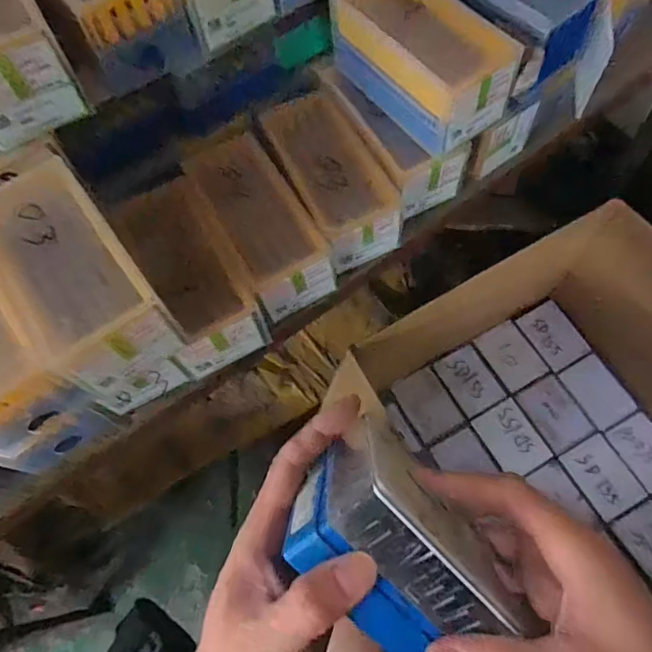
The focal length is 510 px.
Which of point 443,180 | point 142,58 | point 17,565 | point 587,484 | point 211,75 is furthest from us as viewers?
point 587,484

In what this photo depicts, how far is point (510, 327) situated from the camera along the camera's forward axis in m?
0.824

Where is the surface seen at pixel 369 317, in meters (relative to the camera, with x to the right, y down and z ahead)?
(0.059, -0.011, 0.683)

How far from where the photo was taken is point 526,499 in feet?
0.812

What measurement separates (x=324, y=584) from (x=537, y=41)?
0.332 meters

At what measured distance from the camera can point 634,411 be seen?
763 millimetres

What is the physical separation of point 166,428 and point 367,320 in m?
0.290

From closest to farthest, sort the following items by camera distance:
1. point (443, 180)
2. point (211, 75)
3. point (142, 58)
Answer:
point (142, 58)
point (211, 75)
point (443, 180)

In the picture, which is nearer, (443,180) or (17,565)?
(443,180)

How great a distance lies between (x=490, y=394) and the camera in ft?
2.550

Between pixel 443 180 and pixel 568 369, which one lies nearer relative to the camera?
pixel 443 180

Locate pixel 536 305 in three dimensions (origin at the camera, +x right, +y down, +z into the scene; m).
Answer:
(0.344, -0.033, 0.823)

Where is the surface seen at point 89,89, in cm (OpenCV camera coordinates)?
(-14.4, -14.4, 30.8)

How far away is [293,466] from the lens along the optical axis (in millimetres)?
264

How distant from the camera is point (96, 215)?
0.272 meters

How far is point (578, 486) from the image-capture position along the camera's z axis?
727 millimetres

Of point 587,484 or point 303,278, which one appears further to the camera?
point 587,484

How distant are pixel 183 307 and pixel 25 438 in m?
0.113

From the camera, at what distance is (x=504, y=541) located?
29.4 centimetres

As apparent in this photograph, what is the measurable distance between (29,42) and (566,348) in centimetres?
78.2

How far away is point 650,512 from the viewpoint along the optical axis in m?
0.703

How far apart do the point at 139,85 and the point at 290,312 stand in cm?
17.2

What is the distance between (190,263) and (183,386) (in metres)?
0.084
